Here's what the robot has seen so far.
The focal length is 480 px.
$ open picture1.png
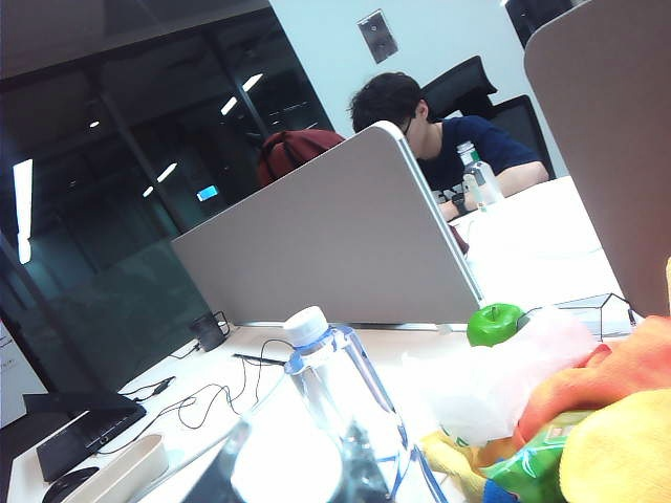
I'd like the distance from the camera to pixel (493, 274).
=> 895 mm
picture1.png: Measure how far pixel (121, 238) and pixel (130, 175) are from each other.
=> 476 mm
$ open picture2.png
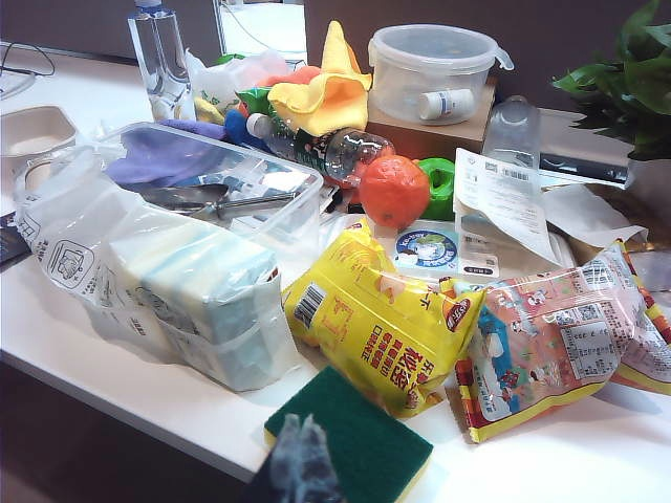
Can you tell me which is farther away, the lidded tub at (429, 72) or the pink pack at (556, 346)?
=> the lidded tub
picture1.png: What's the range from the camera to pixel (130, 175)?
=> 3558 mm
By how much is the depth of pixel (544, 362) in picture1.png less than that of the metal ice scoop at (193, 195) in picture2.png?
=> 155 mm
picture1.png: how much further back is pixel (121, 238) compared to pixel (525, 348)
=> 3077 mm
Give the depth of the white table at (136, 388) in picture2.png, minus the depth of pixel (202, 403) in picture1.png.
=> -628 mm
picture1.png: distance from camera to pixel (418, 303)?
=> 770 mm
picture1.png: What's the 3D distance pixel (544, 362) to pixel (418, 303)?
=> 368 mm
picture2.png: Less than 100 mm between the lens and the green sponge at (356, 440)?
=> no
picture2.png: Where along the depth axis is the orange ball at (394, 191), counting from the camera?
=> 477 mm
